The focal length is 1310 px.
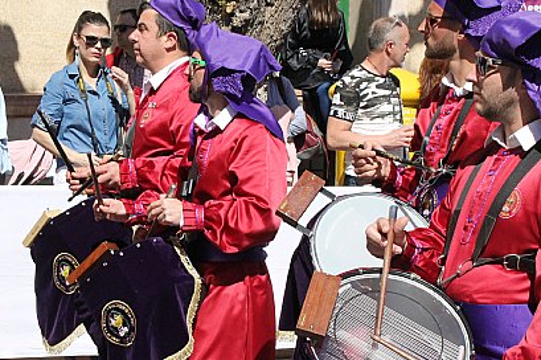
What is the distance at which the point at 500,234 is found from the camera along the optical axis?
148 inches

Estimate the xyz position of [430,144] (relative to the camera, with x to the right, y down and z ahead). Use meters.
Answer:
(0.64, -0.14, 5.32)

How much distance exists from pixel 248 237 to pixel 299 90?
5913 millimetres

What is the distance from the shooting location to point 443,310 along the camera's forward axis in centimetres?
375

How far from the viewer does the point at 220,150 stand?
16.2 feet

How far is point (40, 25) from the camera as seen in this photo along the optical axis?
36.5 ft

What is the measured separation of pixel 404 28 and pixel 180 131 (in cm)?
312

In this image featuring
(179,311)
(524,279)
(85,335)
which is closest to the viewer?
(524,279)

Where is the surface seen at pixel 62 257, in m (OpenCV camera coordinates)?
(-0.89, 0.33, 5.58)

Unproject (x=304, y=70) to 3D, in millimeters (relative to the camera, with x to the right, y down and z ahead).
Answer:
(268, -854, 10320)

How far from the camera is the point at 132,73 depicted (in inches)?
342

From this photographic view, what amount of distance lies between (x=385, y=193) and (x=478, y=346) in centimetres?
174

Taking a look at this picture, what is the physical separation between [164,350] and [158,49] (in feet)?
4.57

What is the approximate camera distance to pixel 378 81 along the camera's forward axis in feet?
27.1

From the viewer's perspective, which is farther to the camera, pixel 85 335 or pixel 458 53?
pixel 85 335

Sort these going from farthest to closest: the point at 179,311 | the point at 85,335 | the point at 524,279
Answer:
the point at 85,335 > the point at 179,311 > the point at 524,279

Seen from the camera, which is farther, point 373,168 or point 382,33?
point 382,33

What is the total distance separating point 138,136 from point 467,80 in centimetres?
146

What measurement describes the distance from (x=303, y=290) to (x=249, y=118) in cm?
68

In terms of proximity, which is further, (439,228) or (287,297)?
(287,297)

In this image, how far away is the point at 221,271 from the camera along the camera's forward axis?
16.5ft

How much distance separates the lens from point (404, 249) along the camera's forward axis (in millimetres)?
4088

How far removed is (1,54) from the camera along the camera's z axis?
11.0 meters
